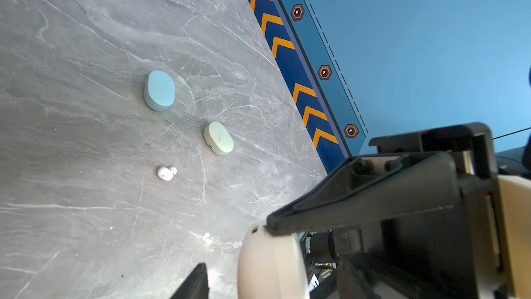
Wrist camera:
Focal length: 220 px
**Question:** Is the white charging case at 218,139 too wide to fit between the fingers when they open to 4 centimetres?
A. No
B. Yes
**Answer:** B.

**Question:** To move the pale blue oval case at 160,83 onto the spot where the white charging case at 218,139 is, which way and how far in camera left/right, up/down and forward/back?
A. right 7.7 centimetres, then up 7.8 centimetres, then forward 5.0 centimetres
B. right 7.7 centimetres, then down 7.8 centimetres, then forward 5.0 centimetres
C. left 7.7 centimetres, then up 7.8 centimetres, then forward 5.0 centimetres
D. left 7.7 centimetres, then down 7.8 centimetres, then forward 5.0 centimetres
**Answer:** B.

